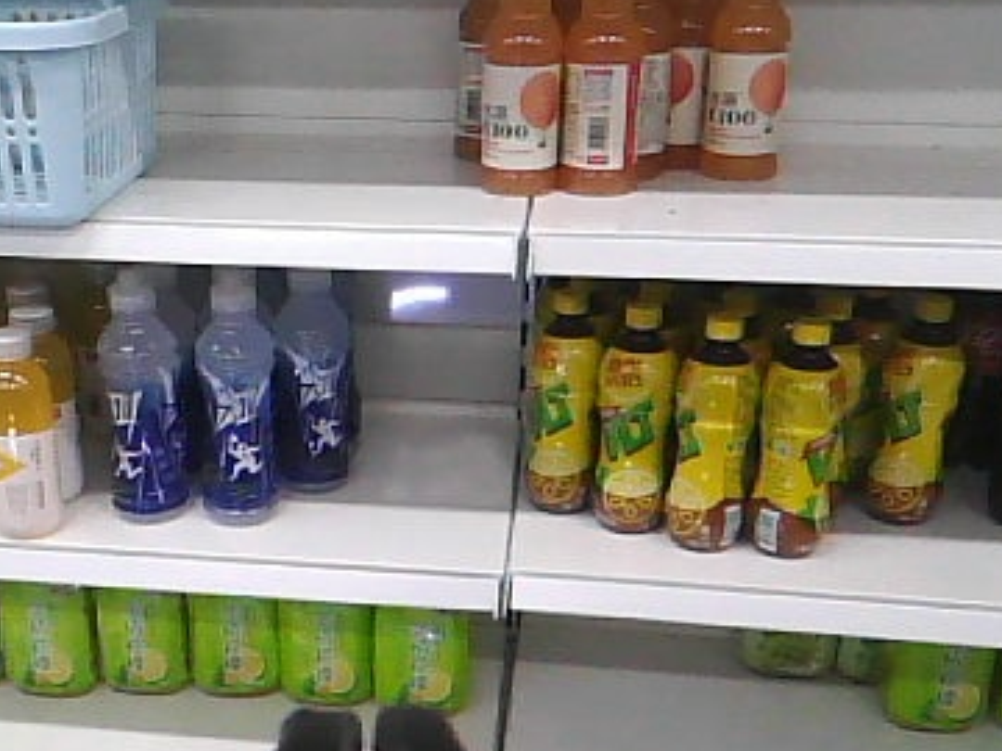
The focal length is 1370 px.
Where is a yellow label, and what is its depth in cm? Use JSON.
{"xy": [922, 382], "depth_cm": 117.4}
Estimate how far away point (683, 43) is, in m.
1.178
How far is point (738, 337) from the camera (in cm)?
112.9
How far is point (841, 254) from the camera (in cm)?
100.6
